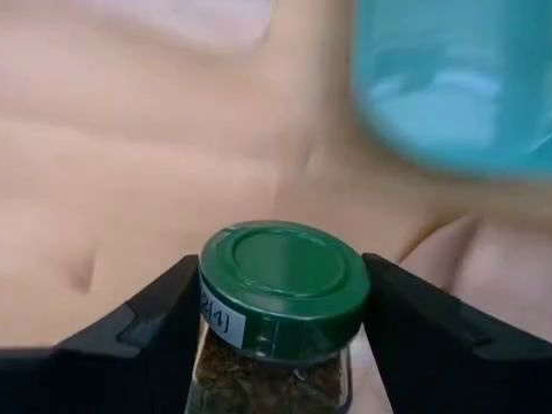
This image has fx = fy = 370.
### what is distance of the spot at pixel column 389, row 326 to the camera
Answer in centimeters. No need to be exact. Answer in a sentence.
The spot at pixel column 389, row 326 lies at roughly 9 centimeters from the camera.

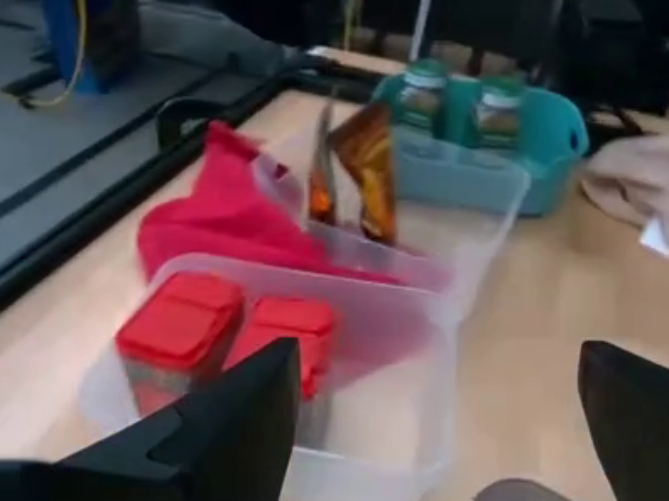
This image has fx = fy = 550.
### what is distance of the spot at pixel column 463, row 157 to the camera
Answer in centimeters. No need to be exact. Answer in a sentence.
The spot at pixel column 463, row 157 lies at roughly 49 centimeters from the camera.

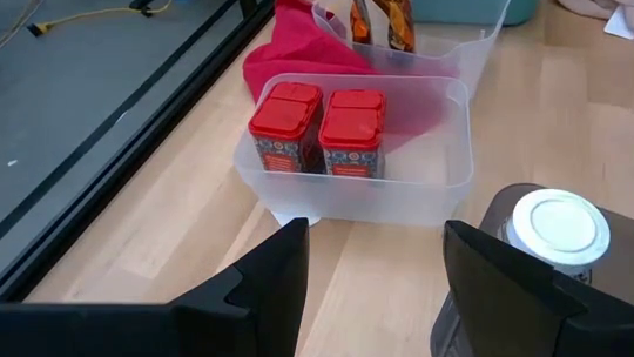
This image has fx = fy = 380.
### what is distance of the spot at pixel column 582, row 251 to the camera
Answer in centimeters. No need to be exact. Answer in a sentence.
The spot at pixel column 582, row 251 lies at roughly 18 centimeters from the camera.

